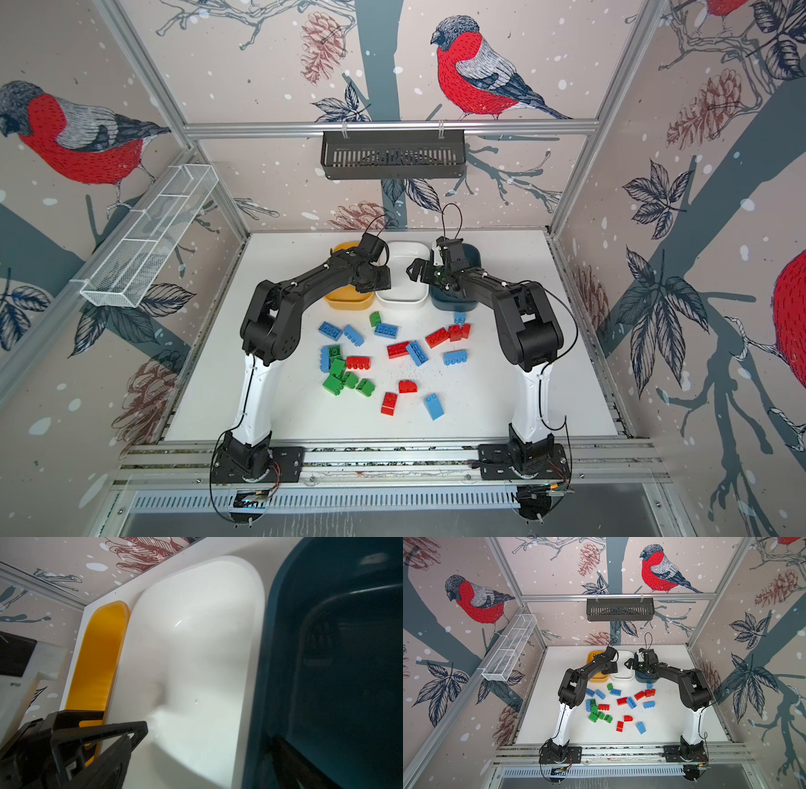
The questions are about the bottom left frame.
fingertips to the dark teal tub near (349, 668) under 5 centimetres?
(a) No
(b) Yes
(a)
